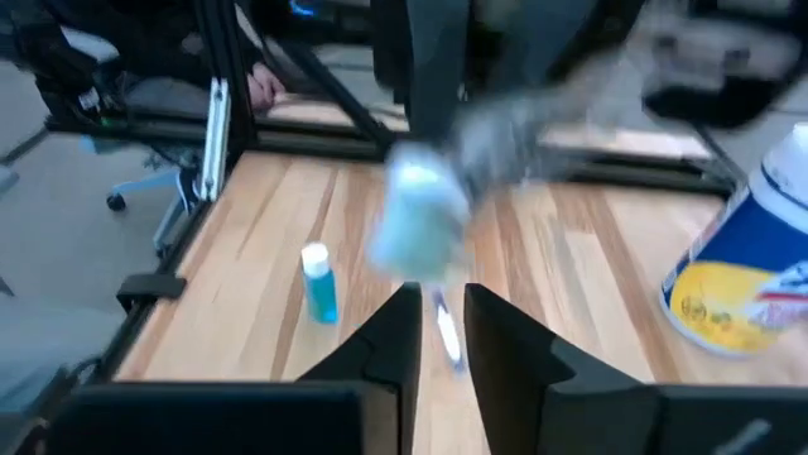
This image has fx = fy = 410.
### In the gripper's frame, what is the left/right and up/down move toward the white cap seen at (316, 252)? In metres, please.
left: 0.087 m; down: 0.088 m

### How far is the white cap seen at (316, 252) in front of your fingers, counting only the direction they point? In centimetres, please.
23.2 cm

